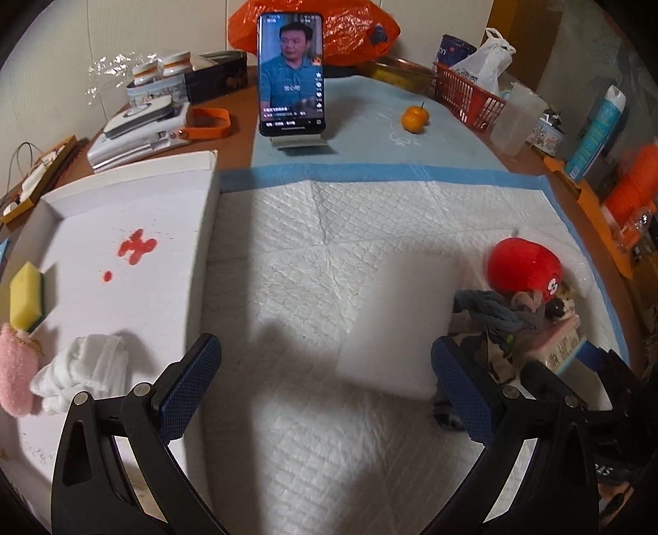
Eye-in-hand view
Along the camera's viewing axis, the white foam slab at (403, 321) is 13 cm out.
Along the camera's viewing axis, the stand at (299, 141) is 25 cm out.
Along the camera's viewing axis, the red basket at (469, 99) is 36 cm out.
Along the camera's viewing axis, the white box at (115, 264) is 16 cm out.
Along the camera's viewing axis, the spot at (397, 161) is 27 cm out.
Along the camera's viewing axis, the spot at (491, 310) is 12 cm out.
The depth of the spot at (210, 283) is 16 cm.
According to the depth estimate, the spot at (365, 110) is 35 cm from the camera.
